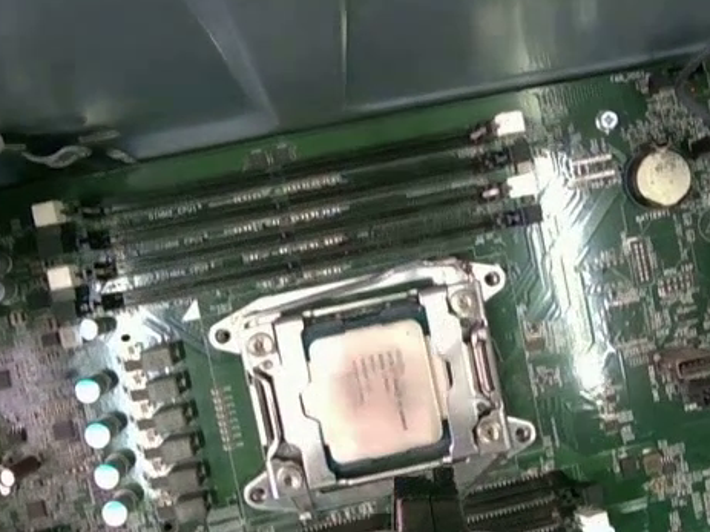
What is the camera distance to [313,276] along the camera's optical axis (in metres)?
0.209

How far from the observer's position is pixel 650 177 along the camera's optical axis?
0.674 feet

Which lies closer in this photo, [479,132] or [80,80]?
[80,80]

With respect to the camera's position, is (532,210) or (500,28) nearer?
(500,28)

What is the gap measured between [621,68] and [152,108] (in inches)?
6.17

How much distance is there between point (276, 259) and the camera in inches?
8.16

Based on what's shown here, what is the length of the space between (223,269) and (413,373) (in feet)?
0.239

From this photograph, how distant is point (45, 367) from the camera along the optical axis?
20.8cm

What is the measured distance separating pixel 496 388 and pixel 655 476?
0.230ft

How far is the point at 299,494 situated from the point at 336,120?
128 mm

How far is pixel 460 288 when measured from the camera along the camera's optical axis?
205mm

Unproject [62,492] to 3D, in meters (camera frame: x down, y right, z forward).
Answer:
(0.076, -0.098, 0.209)

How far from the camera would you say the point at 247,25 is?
0.119 metres

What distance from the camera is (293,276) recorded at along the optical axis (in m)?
0.209

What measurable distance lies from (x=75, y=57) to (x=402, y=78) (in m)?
0.090

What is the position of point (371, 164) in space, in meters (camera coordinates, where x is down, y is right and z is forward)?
(-0.034, 0.006, 0.207)

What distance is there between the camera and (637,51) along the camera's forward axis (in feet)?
0.638

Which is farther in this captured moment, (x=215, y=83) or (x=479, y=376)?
(x=479, y=376)

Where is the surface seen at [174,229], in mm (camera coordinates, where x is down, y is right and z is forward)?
(-12, -60, 207)

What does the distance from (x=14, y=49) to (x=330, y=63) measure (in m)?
0.068

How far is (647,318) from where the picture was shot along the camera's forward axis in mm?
212
